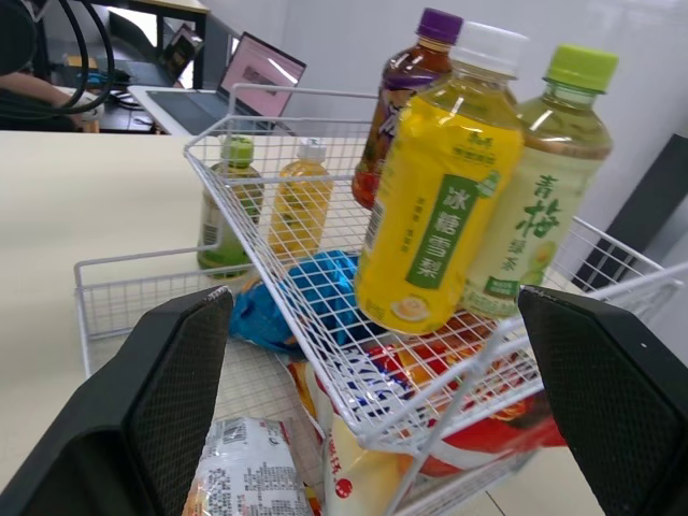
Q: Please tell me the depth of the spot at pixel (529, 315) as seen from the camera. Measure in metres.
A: 0.101 metres
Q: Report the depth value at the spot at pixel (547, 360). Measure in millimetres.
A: 91 millimetres
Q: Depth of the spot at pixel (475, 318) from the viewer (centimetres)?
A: 28.7 centimetres
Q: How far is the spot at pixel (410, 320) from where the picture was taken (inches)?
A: 9.6 inches
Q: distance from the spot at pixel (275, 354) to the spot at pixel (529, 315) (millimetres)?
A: 350 millimetres
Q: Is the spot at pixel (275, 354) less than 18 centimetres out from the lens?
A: no
